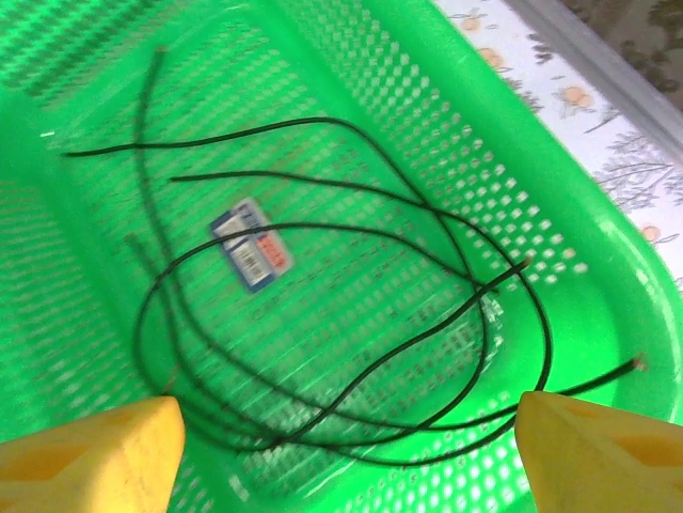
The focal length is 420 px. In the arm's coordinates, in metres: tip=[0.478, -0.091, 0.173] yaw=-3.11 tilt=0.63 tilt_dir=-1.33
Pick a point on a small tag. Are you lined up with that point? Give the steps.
Small tag: at (259, 257)
Where the gripper would land, going straight down: (386, 364)
Offset right in the picture ≈ -0.077 m
Offset up in the picture ≈ 0.065 m
Picture right, in the arm's axes = (cos(yaw), sin(yaw)) = (cos(-3.11), sin(-3.11)) = (-1.000, -0.032)
Picture up, in the arm's axes = (-sin(yaw), cos(yaw)) = (0.032, -1.000)
Move = offset right × picture right + offset up × picture up = -0.077 × (-1.000, -0.032) + 0.065 × (0.032, -1.000) = (0.079, -0.063) m
Target = tip + move = (0.478, -0.091) + (0.079, -0.063) = (0.557, -0.154) m
Distance to move = √(0.079² + (-0.063)²) = 0.101 m
Lined up (within 0.02 m)? 0.101 ≥ 0.02, so no
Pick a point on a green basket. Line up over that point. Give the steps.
Green basket: at (385, 66)
Where the gripper would land, going straight down: (386, 364)
Offset right in the picture ≈ 0.008 m
Offset up in the picture ≈ 0.148 m
Picture right, in the arm's axes = (cos(yaw), sin(yaw)) = (cos(-3.11), sin(-3.11)) = (-1.000, -0.032)
Picture up, in the arm's axes = (-sin(yaw), cos(yaw)) = (0.032, -1.000)
Move = offset right × picture right + offset up × picture up = 0.008 × (-1.000, -0.032) + 0.148 × (0.032, -1.000) = (-0.003, -0.148) m
Target = tip + move = (0.478, -0.091) + (-0.003, -0.148) = (0.475, -0.239) m
Distance to move = √((-0.003)² + (-0.148)²) = 0.148 m
Lined up before the move (within 0.02 m)? 0.148 ≥ 0.02, so no
